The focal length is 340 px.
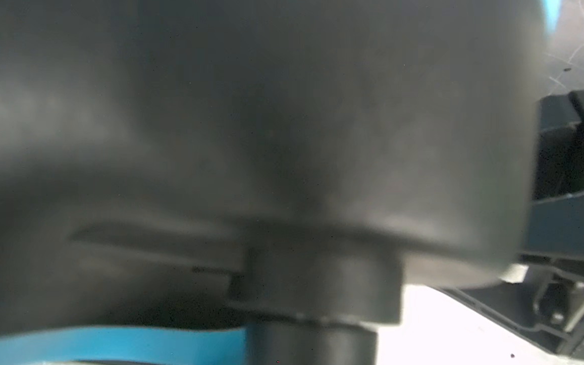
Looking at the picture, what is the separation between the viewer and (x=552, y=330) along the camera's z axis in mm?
111

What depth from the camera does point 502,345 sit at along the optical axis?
0.818ft

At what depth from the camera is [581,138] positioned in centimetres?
11.8

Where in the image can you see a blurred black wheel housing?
(188, 97)

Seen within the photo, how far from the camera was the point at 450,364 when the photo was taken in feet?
0.800

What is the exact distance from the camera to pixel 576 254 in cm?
9.0
